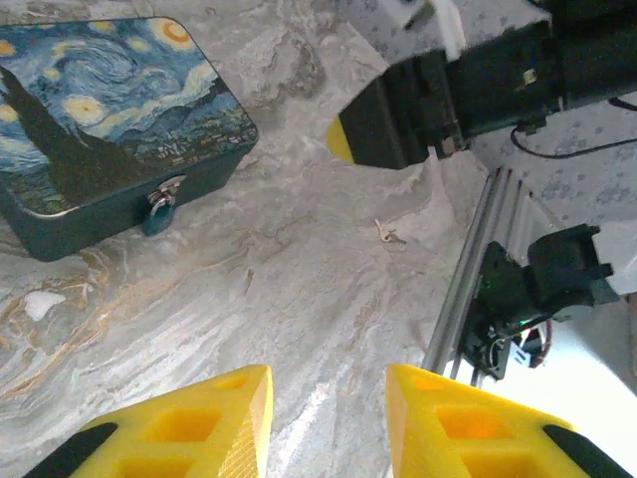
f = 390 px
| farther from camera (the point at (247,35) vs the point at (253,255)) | point at (247,35) |
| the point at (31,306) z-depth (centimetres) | 25 |
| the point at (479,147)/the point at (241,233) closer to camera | point at (241,233) |
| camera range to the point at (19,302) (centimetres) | 25 |
